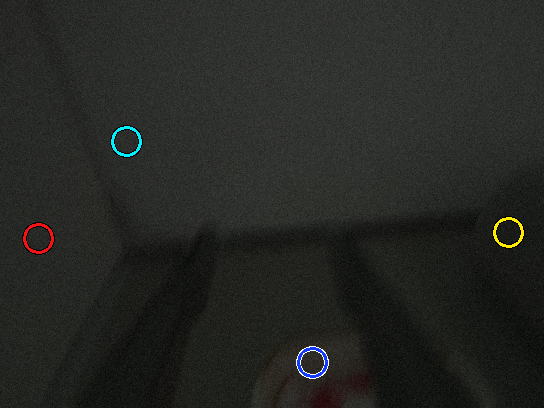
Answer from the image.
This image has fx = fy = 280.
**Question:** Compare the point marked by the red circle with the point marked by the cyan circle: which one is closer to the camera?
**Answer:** the point marked by the red circle

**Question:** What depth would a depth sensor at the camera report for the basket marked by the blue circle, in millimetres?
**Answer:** approx. 456 mm

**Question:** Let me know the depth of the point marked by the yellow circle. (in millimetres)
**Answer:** approx. 518 mm

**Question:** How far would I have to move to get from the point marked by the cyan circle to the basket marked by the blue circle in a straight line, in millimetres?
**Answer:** approx. 684 mm

